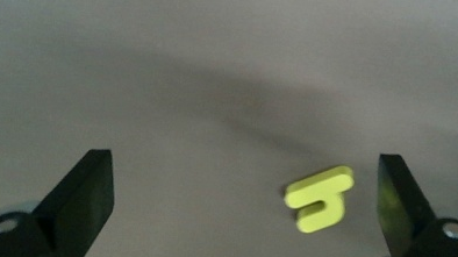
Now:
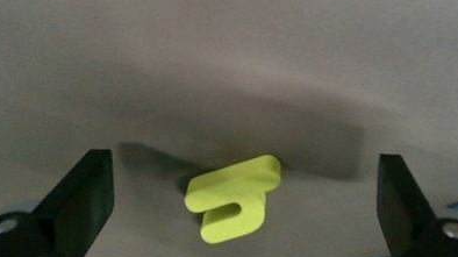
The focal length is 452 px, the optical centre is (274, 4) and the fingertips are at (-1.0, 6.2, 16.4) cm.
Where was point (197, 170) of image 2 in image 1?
[292, 177]
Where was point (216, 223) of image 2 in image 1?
[308, 217]
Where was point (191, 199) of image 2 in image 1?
[289, 198]
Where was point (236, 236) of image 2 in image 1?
[323, 227]
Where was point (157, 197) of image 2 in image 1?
[264, 198]
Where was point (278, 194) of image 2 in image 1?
[352, 193]
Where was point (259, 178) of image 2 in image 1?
[338, 181]
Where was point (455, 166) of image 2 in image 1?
out of view
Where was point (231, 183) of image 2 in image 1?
[318, 185]
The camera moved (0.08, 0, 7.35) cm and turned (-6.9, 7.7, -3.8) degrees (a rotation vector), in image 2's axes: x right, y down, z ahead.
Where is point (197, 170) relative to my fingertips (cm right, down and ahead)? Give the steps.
Same point in image 1: (292, 177)
Lens distortion: small
With the camera's turn undone = (292, 177) rotated by (6.9, -7.7, 3.8) degrees = (222, 117)
Parallax in y = 117 - 170 = -53 px
Pixels from centre = 117 - 4 = 113 px
Depth = (focal length * move down - pixels from centre * move ahead) / parallax = (452 * 0 - 113 * 7.35) / (-53) = (0 - 830.55) / (-53) = -830.55 / (-53) = 15.7 cm
Right of the camera = (x - centre x) * depth / focal length = (197 - 274) * 15.7 / 452 = -2.7 cm
Down from the camera = (y - centre y) * depth / focal length = (170 - 4) * 15.7 / 452 = 5.8 cm
Offset = (right, down, depth) - fingertips = (-2.7, 5.8, 15.7) - (-1.0, 6.2, 16.4) = (-1.7, -0.4, -0.7) cm
Between the fingers? yes
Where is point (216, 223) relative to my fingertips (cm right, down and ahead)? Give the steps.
Same point in image 1: (308, 217)
Lens distortion: small
With the camera's turn undone = (308, 217) rotated by (6.9, -7.7, 3.8) degrees = (235, 154)
Parallax in y = 154 - 223 = -69 px
Pixels from centre = 154 - 4 = 150 px
Depth = (focal length * move down - pixels from centre * move ahead) / parallax = (452 * 0 - 150 * 7.35) / (-69) = (0 - 1102.5) / (-69) = -1102.5 / (-69) = 16.0 cm
Right of the camera = (x - centre x) * depth / focal length = (216 - 274) * 16.0 / 452 = -2.1 cm
Down from the camera = (y - centre y) * depth / focal length = (223 - 4) * 16.0 / 452 = 7.8 cm
Offset = (right, down, depth) - fingertips = (-2.1, 7.8, 16.0) - (-1.0, 6.2, 16.4) = (-1.1, 1.6, -0.4) cm
Between the fingers? maybe
